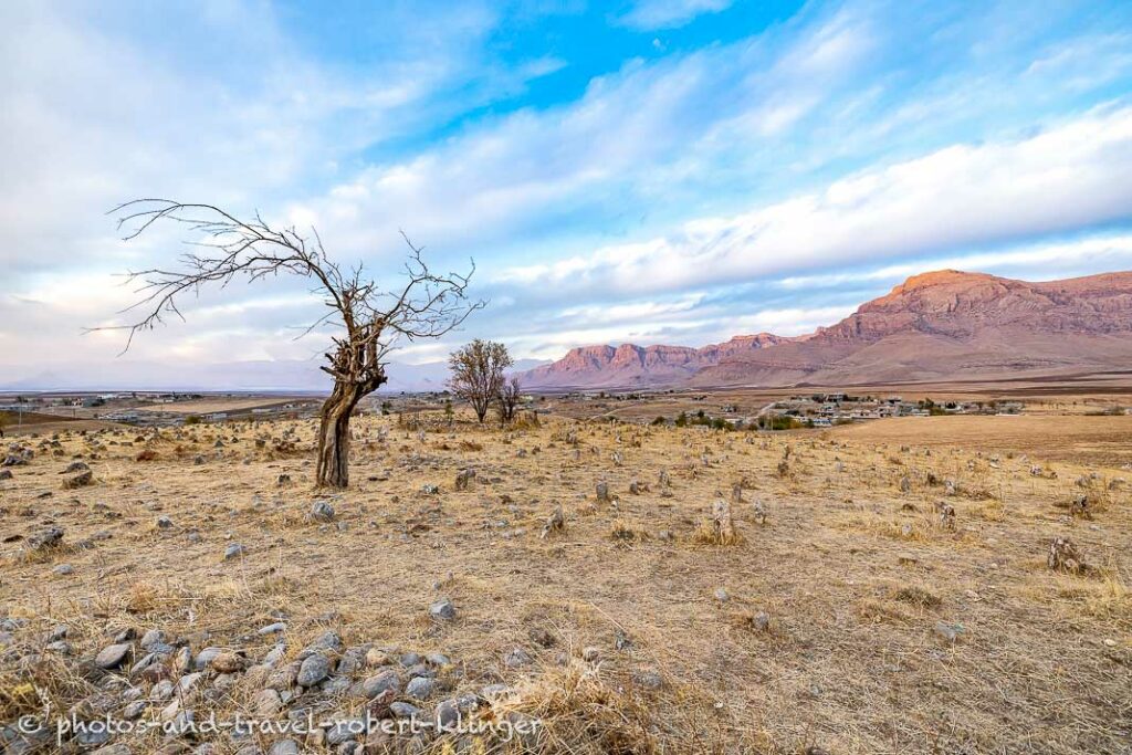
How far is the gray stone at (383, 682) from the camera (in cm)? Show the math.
Endpoints: (361, 691), (398, 678)
True size: about 23.5 cm
Apparent size = sqrt((398 - 361)^2 + (691 - 678)^2) = 39 px
Focal length: about 490 px
Depth = focal length * true size / apparent size = 490 * 23.5 / 39 = 295.3 cm
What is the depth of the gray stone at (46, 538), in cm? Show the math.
Endpoints: (28, 543), (64, 532)
True size: about 42.0 cm
Apparent size = sqrt((64 - 28)^2 + (543 - 532)^2) = 38 px
Depth = focal length * true size / apparent size = 490 * 42.0 / 38 = 541.6 cm
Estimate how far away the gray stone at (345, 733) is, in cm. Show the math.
Endpoints: (326, 735), (364, 727)
True size: about 20.3 cm
Apparent size = sqrt((364 - 326)^2 + (735 - 727)^2) = 39 px
Depth = focal length * true size / apparent size = 490 * 20.3 / 39 = 255.1 cm
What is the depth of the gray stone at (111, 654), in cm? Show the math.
Endpoints: (98, 667), (130, 643)
True size: about 25.9 cm
Apparent size = sqrt((130 - 98)^2 + (667 - 643)^2) = 40 px
Depth = focal length * true size / apparent size = 490 * 25.9 / 40 = 317.3 cm
